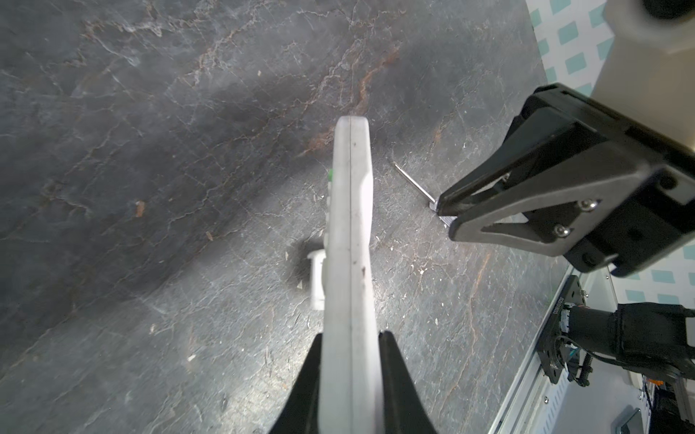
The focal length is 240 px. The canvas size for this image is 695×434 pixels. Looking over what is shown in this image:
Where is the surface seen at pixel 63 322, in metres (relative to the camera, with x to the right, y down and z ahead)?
(-0.146, 0.053, 0.123)

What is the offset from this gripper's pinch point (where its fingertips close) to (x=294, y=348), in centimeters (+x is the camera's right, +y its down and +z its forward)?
(-4.3, 4.7, 8.9)

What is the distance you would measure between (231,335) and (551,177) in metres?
0.20

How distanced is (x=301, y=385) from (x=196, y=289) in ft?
0.40

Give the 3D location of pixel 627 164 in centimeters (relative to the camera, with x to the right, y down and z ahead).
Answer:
(12.1, -1.9, 10.7)

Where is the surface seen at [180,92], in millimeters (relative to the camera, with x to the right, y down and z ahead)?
(-113, -72, 160)

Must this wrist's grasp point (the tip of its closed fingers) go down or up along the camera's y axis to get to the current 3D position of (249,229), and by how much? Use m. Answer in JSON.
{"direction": "up", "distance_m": 0.038}

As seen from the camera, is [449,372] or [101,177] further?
[449,372]

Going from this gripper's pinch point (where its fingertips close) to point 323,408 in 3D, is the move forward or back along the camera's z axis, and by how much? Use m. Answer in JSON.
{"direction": "back", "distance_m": 0.037}

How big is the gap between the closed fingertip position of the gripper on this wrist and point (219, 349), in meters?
0.11

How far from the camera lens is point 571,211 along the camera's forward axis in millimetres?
129

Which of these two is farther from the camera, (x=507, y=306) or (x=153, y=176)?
(x=507, y=306)

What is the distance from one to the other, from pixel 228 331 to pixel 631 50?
0.25 m

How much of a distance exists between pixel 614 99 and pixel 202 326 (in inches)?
10.37

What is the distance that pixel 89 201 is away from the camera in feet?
0.43

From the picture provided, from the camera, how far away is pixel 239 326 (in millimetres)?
165

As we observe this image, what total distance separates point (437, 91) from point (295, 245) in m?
0.26

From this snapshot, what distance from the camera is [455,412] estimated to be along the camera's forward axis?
0.883ft

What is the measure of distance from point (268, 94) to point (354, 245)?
6.33 inches

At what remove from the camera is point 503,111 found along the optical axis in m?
0.40

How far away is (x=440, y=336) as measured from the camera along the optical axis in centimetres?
26.8

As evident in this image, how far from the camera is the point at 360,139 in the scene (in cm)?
11.6

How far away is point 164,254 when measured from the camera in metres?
0.15

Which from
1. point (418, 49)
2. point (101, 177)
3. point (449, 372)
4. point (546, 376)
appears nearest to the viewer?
point (101, 177)

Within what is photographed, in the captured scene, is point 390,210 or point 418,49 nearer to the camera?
point 390,210

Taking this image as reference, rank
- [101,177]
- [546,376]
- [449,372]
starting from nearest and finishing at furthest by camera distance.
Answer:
[101,177], [449,372], [546,376]

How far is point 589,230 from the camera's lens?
0.13 m
